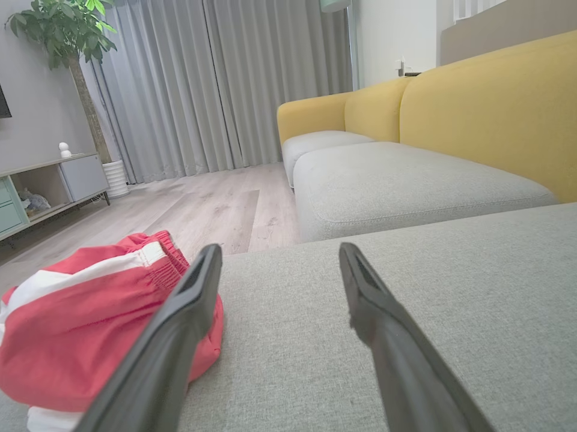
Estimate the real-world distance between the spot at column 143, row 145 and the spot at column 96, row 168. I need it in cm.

111cm or so.

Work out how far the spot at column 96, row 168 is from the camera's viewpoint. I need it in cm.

It's roughly 256cm from the lens.

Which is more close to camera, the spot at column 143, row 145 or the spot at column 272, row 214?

The closer one is the spot at column 272, row 214.

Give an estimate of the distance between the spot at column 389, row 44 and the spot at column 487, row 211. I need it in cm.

Around 221cm, point to point.

